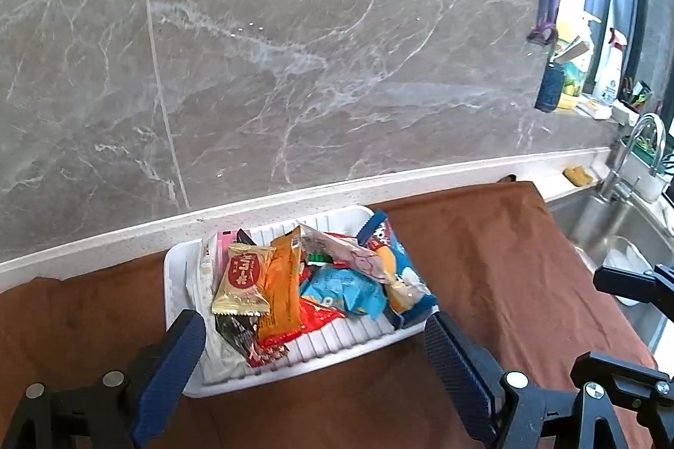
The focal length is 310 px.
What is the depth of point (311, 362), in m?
0.262
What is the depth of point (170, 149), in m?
0.301
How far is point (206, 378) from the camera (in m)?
0.251
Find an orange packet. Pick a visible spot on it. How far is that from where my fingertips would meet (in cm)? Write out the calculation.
Where the fingertips would meet: pixel (313, 313), depth ~ 13.1 cm
Orange packet: pixel (283, 320), depth ~ 26.3 cm
Ahead = object depth - fingertip depth = 26.3 - 13.1 = 13.2 cm
Right of the fingertips ~ -2.6 cm
Down from the fingertips ~ 4.2 cm
Total distance = sqrt(ahead**2 + right**2 + down**2) = sqrt(13.2**2 + (-2.6)**2 + 4.2**2) = 14.1 cm
